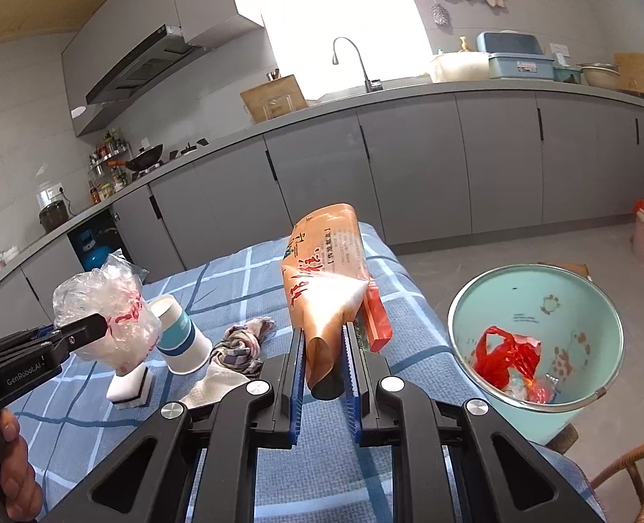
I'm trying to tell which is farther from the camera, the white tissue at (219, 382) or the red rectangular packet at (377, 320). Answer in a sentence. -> Depth comparison of the white tissue at (219, 382) and the red rectangular packet at (377, 320): the farther is the white tissue.
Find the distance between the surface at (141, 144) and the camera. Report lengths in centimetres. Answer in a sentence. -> The range from the camera to the surface at (141, 144) is 184 centimetres.
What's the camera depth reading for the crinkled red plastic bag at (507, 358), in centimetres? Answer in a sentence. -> In this image, the depth of the crinkled red plastic bag at (507, 358) is roughly 29 centimetres.
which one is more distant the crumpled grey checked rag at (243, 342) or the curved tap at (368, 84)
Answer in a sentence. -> Given the crumpled grey checked rag at (243, 342) and the curved tap at (368, 84), the farther one from the lens is the curved tap.
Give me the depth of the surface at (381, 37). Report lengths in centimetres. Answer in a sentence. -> The surface at (381, 37) has a depth from the camera of 122 centimetres.
